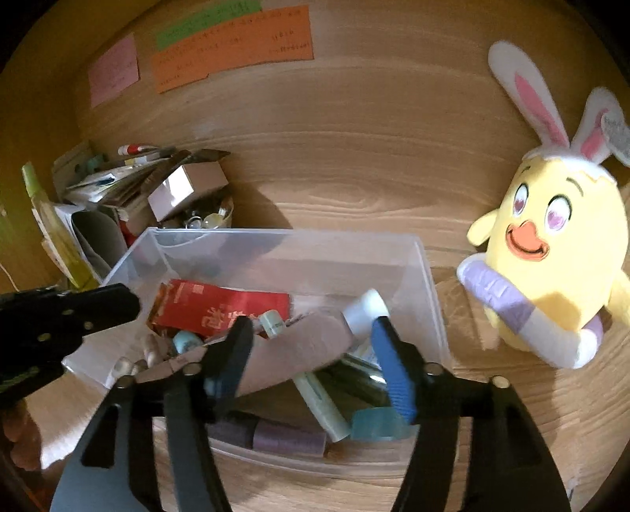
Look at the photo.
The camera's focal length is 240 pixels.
Prompt: Along the viewing direction, how far away is the spot at x=471, y=114?
Response: approximately 16.5 cm

Prompt: Along the viewing direction, how far away is the spot at x=441, y=396?
Response: approximately 6.1 cm

Prompt: Along the viewing direction, how far away is the spot at x=226, y=82?
Response: approximately 20.0 cm

Prompt: Along the viewing direction, how far away is the spot at x=481, y=182?
Response: approximately 20.7 cm

Prompt: Along the viewing direction, how far away is the spot at x=244, y=103?
Response: approximately 21.5 cm

Prompt: Along the viewing direction, how far away is the spot at x=342, y=228?
Response: approximately 29.3 cm

Prompt: Find the distance between the spot at x=468, y=153 and the spot at x=244, y=103.
Response: approximately 24.1 cm

